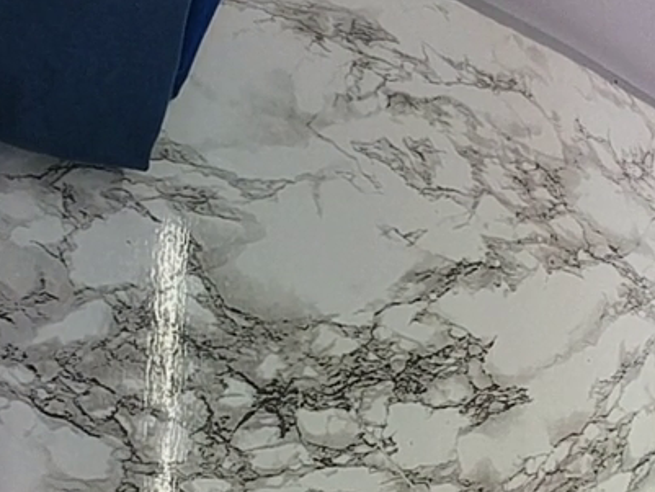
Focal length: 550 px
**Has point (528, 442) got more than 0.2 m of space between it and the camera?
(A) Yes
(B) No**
A

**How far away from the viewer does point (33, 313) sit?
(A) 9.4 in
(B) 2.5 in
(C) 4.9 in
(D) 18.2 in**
A

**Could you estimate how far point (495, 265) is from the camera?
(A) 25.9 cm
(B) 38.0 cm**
B

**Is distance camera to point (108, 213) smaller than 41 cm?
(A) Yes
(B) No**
A

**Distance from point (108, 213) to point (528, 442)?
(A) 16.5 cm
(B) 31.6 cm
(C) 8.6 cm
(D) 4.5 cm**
B

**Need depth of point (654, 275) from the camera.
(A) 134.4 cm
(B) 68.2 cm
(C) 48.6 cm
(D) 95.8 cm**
C

